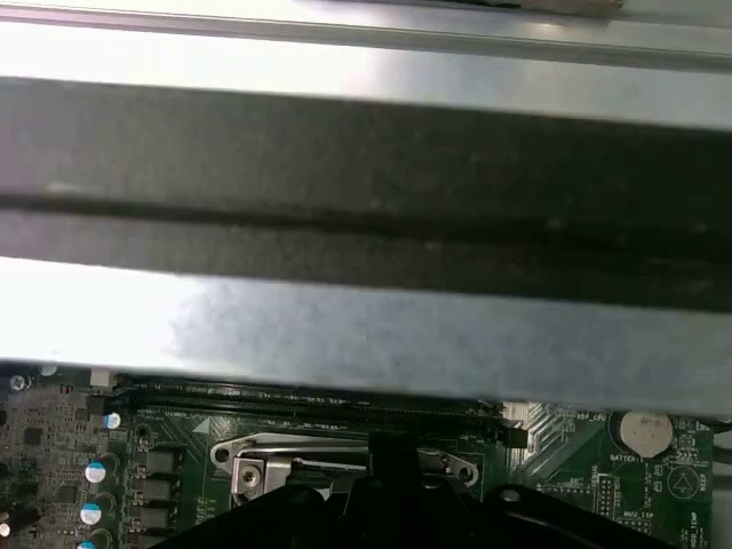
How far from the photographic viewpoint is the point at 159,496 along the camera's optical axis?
0.167 meters

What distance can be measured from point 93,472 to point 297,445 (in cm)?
7.5

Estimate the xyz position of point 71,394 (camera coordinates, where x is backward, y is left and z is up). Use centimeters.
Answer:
(-17.5, 11.4, -4.5)

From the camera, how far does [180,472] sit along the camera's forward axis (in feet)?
0.569

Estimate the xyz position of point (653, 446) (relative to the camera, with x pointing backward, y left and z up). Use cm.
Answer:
(-16.9, -11.0, -6.3)

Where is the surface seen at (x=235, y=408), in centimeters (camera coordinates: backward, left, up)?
(-17.5, 4.9, -5.0)

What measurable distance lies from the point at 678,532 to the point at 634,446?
4.0cm

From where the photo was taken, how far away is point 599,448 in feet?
0.573

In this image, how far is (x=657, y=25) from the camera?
0.210 m

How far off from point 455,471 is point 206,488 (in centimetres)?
9.6

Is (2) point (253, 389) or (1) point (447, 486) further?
(2) point (253, 389)

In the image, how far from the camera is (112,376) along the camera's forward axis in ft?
0.526

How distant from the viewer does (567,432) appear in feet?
0.574

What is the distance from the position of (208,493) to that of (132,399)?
0.152 feet

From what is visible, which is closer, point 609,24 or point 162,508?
point 162,508

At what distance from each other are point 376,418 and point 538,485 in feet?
0.221

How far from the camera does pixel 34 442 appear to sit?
17.4cm

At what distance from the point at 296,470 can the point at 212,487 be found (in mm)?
34

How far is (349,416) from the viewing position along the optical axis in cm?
17.4

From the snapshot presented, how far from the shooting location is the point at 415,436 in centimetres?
17.2

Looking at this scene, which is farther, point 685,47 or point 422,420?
point 685,47

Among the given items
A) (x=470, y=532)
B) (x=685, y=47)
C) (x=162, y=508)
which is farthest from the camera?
(x=685, y=47)

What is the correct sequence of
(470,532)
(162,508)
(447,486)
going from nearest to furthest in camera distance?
(470,532), (447,486), (162,508)
